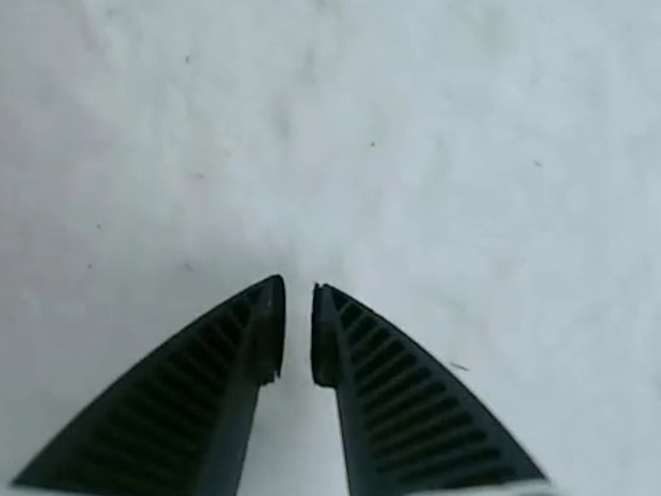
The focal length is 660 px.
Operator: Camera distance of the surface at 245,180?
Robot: Roughly 0.138 meters.
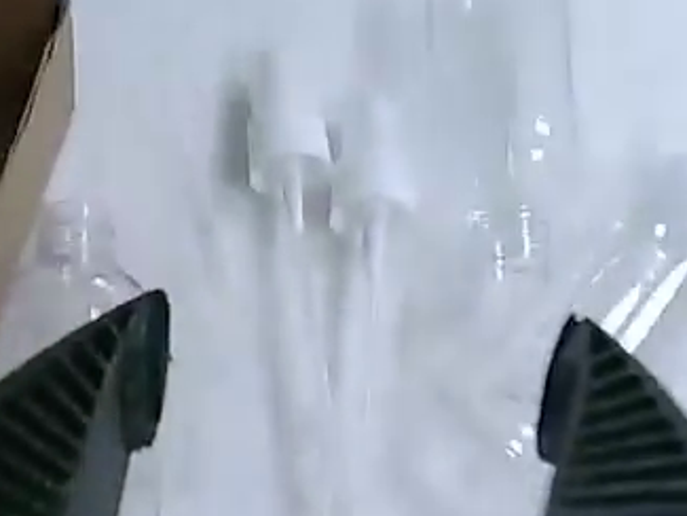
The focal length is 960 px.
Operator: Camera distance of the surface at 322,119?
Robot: Roughly 0.277 meters.
